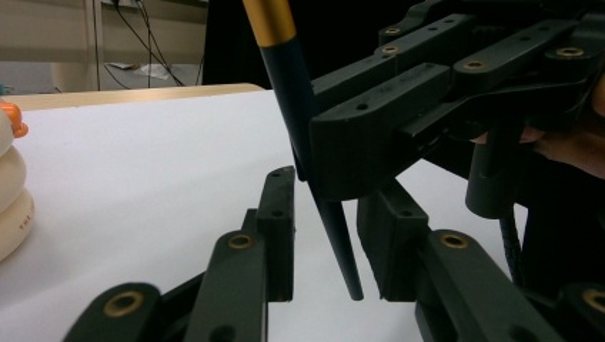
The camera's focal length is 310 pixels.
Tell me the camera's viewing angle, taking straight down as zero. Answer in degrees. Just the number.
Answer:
61
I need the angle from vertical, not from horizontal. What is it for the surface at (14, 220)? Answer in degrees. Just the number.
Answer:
14
